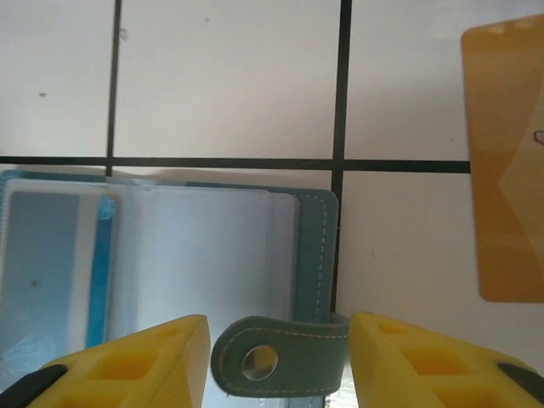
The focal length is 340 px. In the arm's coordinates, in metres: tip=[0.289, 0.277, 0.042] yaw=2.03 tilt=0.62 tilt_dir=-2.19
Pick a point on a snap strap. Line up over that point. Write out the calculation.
Snap strap: pixel (280, 357)
Spot straight below the gripper: (286, 325)
Error right in the picture ≈ -0.003 m
Error up in the picture ≈ -0.010 m
Picture right, in the arm's axes = (cos(yaw), sin(yaw)) = (cos(2.03), sin(2.03)) = (-0.443, 0.896)
Picture up, in the arm's axes = (-sin(yaw), cos(yaw)) = (-0.896, -0.443)
Move = error right · picture right + error up · picture up = -0.003 · (-0.443, 0.896) + (-0.010) · (-0.896, -0.443) = (0.010, 0.002) m
New position = tip + move = (0.289, 0.277) + (0.010, 0.002) = (0.299, 0.279) m
Length of the move = √(0.010² + 0.002²) = 0.010 m
Lined up before moving (within 0.02 m)? 0.010 < 0.02, so yes
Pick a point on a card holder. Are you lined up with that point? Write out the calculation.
Card holder: pixel (212, 255)
Spot straight below the gripper: (286, 325)
Error right in the picture ≈ -0.035 m
Error up in the picture ≈ 0.019 m
Picture right, in the arm's axes = (cos(yaw), sin(yaw)) = (cos(2.03), sin(2.03)) = (-0.443, 0.896)
Picture up, in the arm's axes = (-sin(yaw), cos(yaw)) = (-0.896, -0.443)
Move = error right · picture right + error up · picture up = -0.035 · (-0.443, 0.896) + 0.019 · (-0.896, -0.443) = (-0.002, -0.040) m
New position = tip + move = (0.289, 0.277) + (-0.002, -0.040) = (0.287, 0.237) m
Length of the move = √((-0.002)² + (-0.040)²) = 0.040 m
Lined up (within 0.02 m)? 0.040 ≥ 0.02, so no
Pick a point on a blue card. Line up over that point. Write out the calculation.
Blue card: pixel (103, 263)
Spot straight below the gripper: (286, 325)
Error right in the picture ≈ -0.081 m
Error up in the picture ≈ 0.016 m
Picture right, in the arm's axes = (cos(yaw), sin(yaw)) = (cos(2.03), sin(2.03)) = (-0.443, 0.896)
Picture up, in the arm's axes = (-sin(yaw), cos(yaw)) = (-0.896, -0.443)
Move = error right · picture right + error up · picture up = -0.081 · (-0.443, 0.896) + 0.016 · (-0.896, -0.443) = (0.022, -0.080) m
New position = tip + move = (0.289, 0.277) + (0.022, -0.080) = (0.311, 0.197) m
Length of the move = √(0.022² + (-0.080)²) = 0.083 m
Lined up before moving (within 0.02 m)? 0.083 ≥ 0.02, so no
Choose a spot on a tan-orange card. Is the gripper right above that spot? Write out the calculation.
Tan-orange card: pixel (507, 161)
Spot straight below the gripper: (286, 325)
Error right in the picture ≈ 0.065 m
Error up in the picture ≈ 0.047 m
Picture right, in the arm's axes = (cos(yaw), sin(yaw)) = (cos(2.03), sin(2.03)) = (-0.443, 0.896)
Picture up, in the arm's axes = (-sin(yaw), cos(yaw)) = (-0.896, -0.443)
Move = error right · picture right + error up · picture up = 0.065 · (-0.443, 0.896) + 0.047 · (-0.896, -0.443) = (-0.071, 0.037) m
New position = tip + move = (0.289, 0.277) + (-0.071, 0.037) = (0.218, 0.314) m
Length of the move = √((-0.071)² + 0.037²) = 0.080 m
Lined up (within 0.02 m)? 0.080 ≥ 0.02, so no
